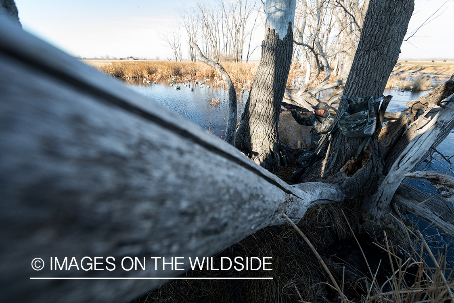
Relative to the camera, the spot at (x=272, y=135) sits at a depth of 10.7 feet.
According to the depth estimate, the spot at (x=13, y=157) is 2.4 feet from the camera.
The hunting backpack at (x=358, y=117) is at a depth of 7.6 feet.
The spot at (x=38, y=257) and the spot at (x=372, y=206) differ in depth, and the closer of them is the spot at (x=38, y=257).
